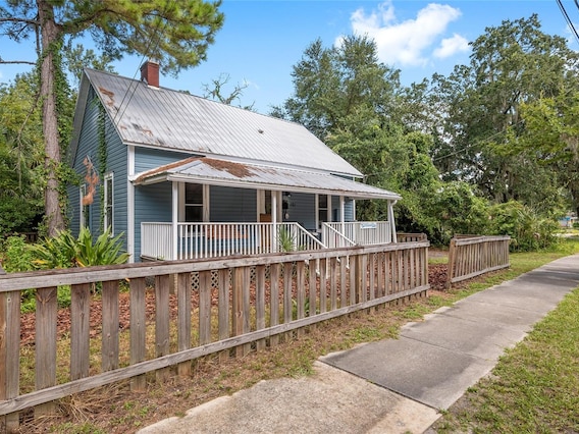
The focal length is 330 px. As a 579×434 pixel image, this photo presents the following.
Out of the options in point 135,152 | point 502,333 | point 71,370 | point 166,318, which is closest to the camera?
point 71,370

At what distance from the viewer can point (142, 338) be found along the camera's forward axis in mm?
2912

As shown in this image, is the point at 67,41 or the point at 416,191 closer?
the point at 67,41

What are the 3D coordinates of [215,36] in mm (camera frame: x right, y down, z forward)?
(-2528, -6191, 11422)

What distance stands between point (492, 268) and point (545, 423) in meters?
7.85

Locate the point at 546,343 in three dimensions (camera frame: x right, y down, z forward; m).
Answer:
(3.16, 1.56, 4.10)

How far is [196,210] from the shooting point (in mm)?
10383

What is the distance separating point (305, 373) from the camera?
3.28 m

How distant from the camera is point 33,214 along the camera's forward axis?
13.8m

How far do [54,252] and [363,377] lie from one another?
6892 millimetres

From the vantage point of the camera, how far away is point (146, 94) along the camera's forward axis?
1171 centimetres

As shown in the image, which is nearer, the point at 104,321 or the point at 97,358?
the point at 104,321

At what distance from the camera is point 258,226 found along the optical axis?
29.7 ft

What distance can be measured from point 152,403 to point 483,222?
1755 cm

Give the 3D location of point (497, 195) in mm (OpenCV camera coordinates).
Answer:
(16435, -1728, 26311)

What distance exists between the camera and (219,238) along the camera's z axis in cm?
863

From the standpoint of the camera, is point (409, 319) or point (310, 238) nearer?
point (409, 319)

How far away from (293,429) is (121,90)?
11.8 metres

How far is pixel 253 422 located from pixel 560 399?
2571mm

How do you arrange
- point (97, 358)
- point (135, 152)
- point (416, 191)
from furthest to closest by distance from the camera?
point (416, 191)
point (135, 152)
point (97, 358)

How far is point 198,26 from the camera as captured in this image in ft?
33.7

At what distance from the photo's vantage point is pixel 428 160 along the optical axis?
19.3m

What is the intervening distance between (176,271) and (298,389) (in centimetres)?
154
